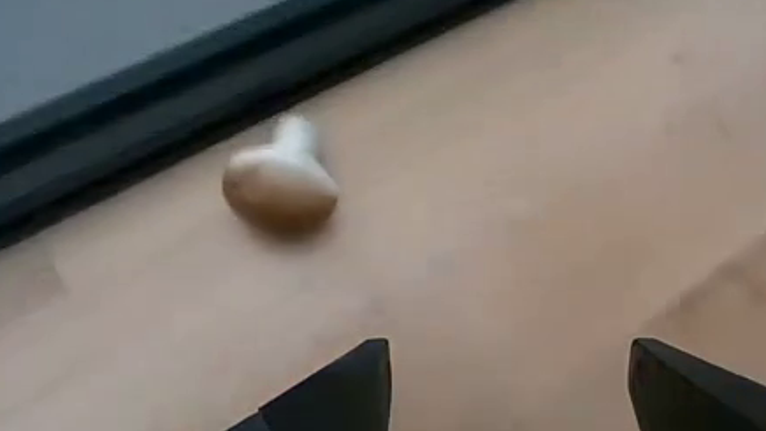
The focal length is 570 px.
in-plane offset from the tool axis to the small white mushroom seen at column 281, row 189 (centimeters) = left by 6.0 / up by 2.4
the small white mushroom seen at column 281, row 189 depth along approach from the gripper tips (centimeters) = 6.0
